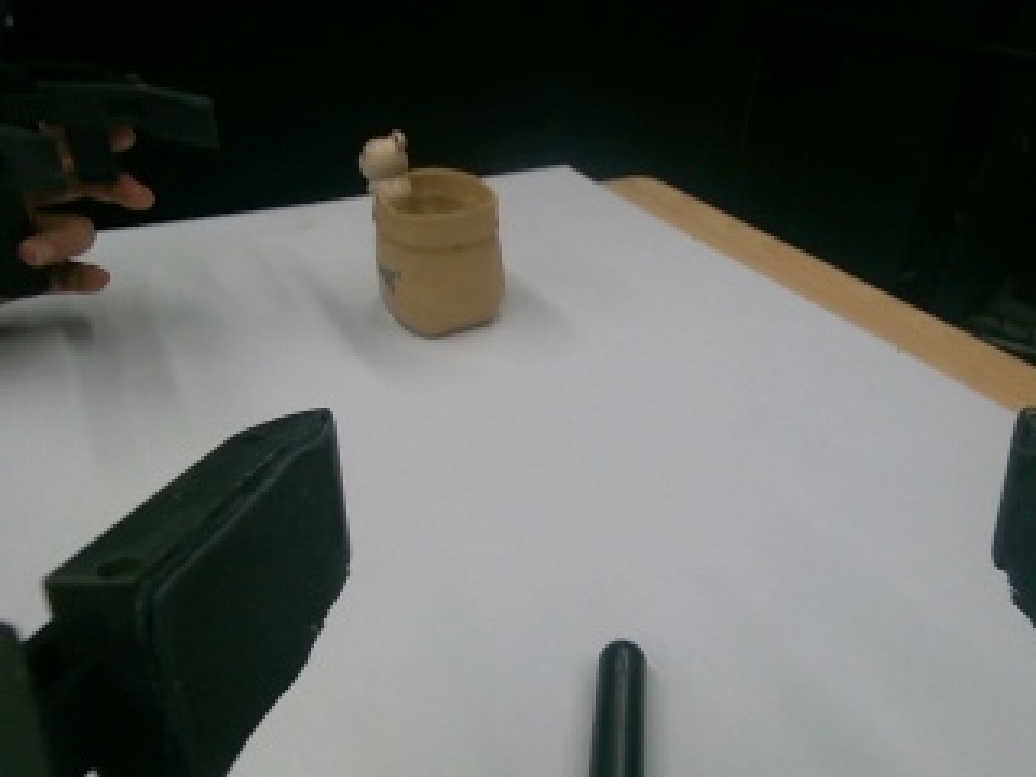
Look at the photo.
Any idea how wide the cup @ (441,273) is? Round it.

Around 0.07m across.

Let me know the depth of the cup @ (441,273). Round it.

The depth is 0.40m.

